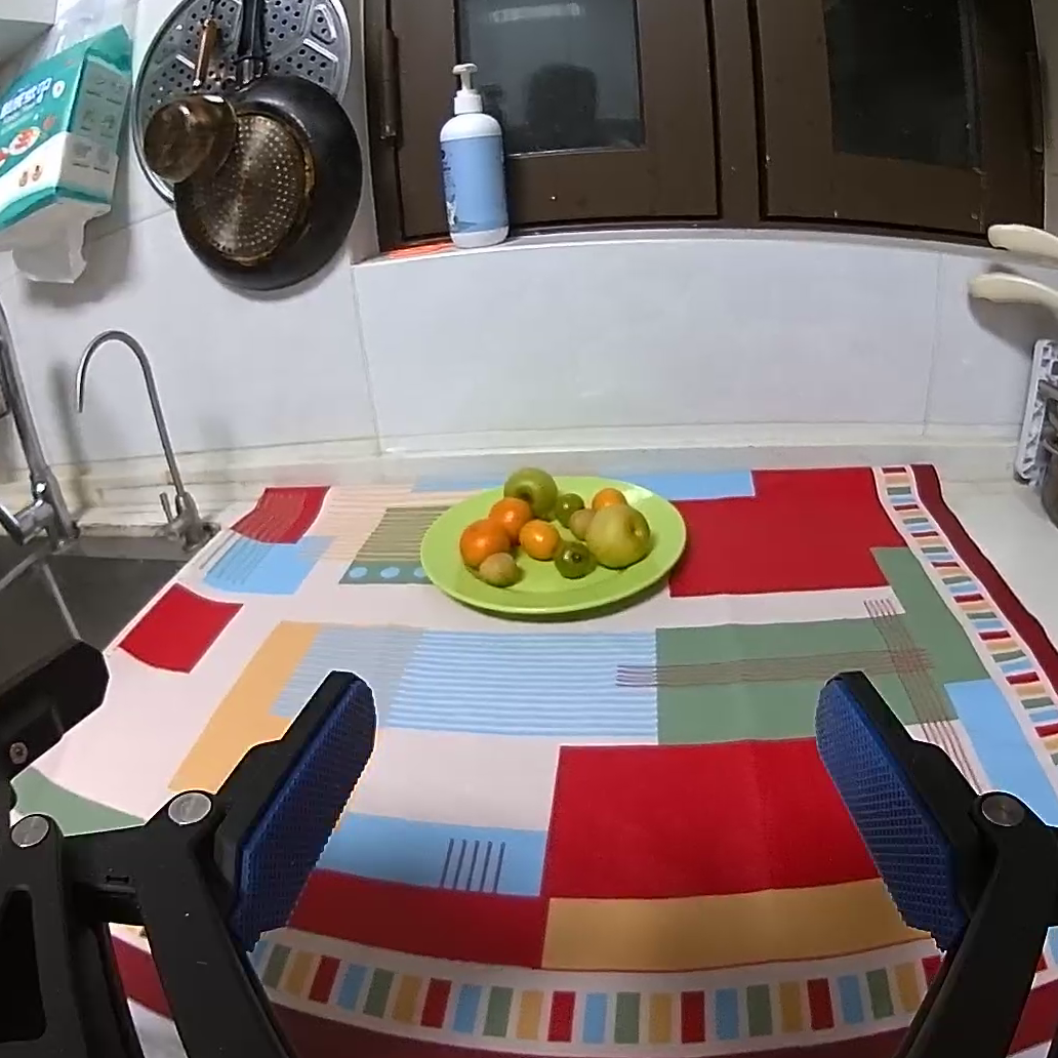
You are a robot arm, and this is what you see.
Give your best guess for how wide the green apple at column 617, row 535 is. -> About 0.049 m, judging by the image.
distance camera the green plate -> About 0.474 m.
